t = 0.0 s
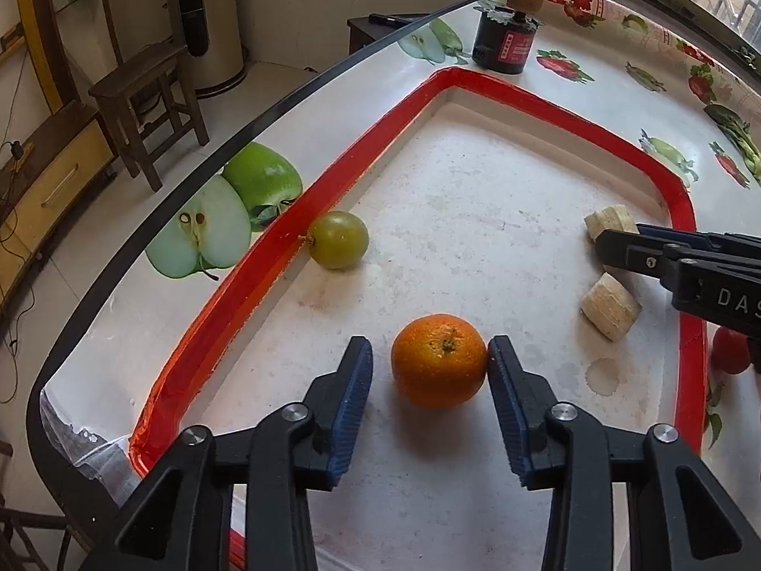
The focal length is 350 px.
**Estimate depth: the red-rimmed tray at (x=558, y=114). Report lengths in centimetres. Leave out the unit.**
23.1

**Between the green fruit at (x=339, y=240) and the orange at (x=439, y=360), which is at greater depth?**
green fruit

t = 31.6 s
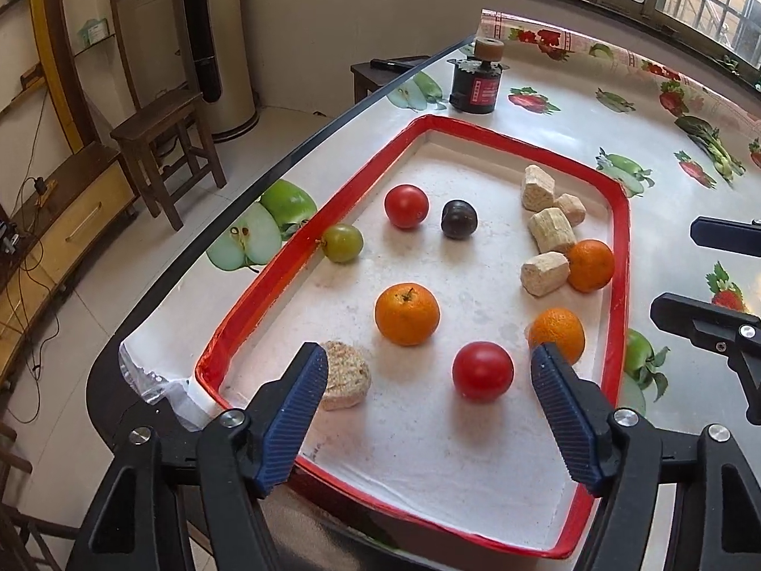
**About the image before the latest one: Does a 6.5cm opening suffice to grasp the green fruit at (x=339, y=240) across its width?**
Yes.

